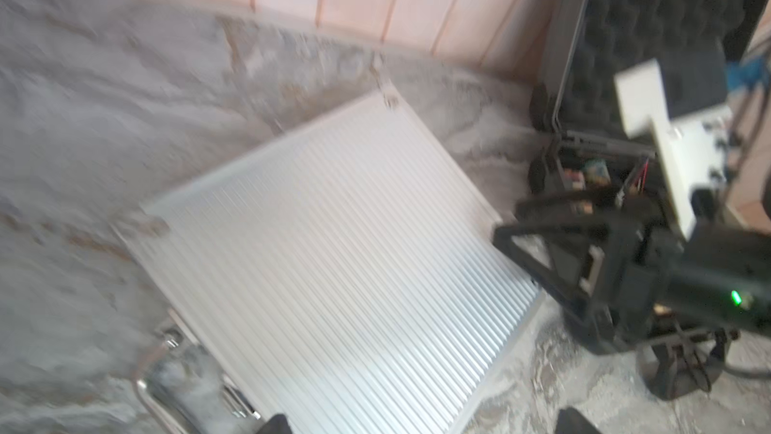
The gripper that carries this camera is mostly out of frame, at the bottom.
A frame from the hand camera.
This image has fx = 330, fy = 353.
<question>Where does the ribbed silver case at (321, 259) sit laterally compared with the fingertips? Measure in millimeters. Roughly is fine.</question>
<answer>Left by 62mm.</answer>
<question>gripper pushed 200mm where it points... still short of the ribbed silver case at (321, 259)?</question>
<answer>No.</answer>
